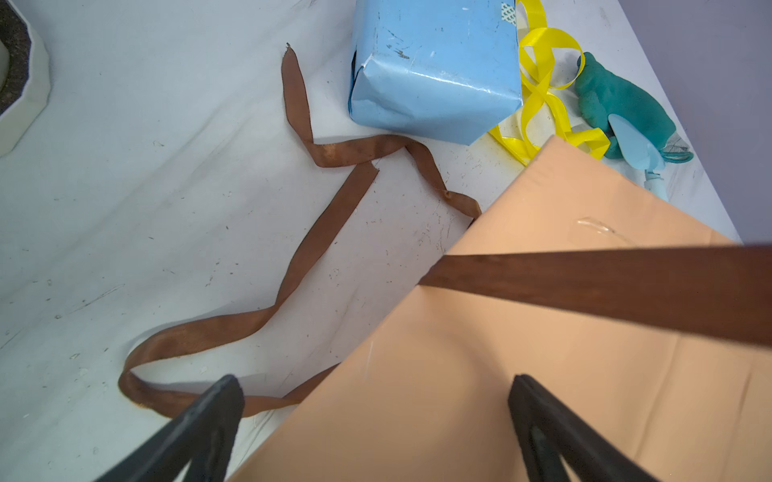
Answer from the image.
[request] Suppose a calibration error shifted a marker from the brown ribbon @ (199,335) to the bright yellow ribbon @ (545,39). In which direction is the shift, left or right?
[reply] right
[request] If the true camera distance of the brown ribbon @ (199,335) were mistakenly recorded as the distance of the bright yellow ribbon @ (545,39), would the recorded value for the bright yellow ribbon @ (545,39) be too high or too low?
[reply] too low
[request] Which side of the bright yellow ribbon @ (545,39) would I tap, right or left as seen in the image, to move it closer to the brown ribbon @ (199,335)?
[reply] right
